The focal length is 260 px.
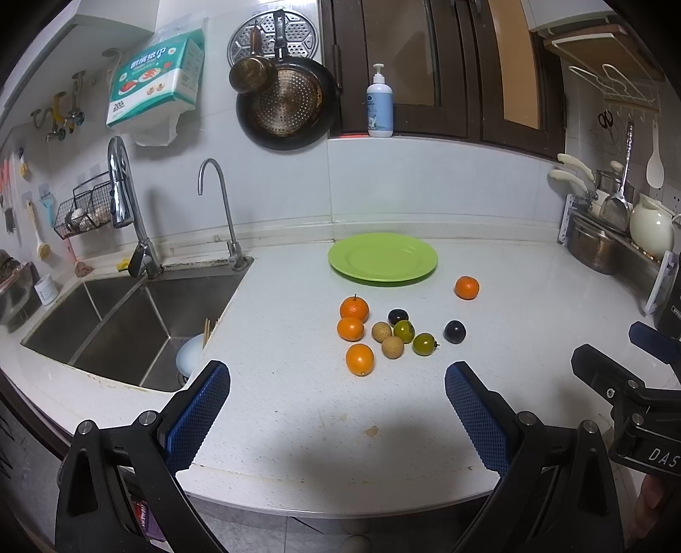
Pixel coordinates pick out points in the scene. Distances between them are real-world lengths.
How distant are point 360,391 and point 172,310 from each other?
0.578 meters

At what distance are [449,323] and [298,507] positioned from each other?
276 millimetres

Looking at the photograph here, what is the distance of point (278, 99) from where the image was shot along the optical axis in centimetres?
42.2

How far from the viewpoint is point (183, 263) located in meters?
0.601

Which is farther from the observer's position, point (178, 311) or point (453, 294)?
point (178, 311)

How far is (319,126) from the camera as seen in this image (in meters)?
0.470

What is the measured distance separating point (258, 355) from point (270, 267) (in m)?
0.249

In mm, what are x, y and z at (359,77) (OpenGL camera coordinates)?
(53, 506, -476)

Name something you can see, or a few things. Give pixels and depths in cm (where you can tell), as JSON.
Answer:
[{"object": "green plate", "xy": [382, 256], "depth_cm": 53.0}, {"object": "pot", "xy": [596, 251]}, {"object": "steel sink", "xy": [115, 323], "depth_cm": 44.7}, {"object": "lone orange", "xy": [467, 287], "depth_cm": 38.3}, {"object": "soap bottle", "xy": [380, 109], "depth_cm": 47.3}, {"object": "dark fruit", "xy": [397, 316], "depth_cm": 34.0}]

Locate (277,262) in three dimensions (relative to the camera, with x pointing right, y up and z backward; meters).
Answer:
(-0.127, 0.055, -0.544)

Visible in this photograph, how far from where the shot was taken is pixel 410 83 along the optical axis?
49.2cm

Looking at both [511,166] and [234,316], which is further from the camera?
[511,166]

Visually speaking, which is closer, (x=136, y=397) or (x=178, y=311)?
(x=136, y=397)

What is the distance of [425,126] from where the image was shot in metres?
0.541

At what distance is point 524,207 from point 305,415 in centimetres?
73.6

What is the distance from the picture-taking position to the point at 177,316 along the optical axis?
0.611 meters

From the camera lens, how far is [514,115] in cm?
49.0

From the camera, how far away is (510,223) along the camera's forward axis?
593mm
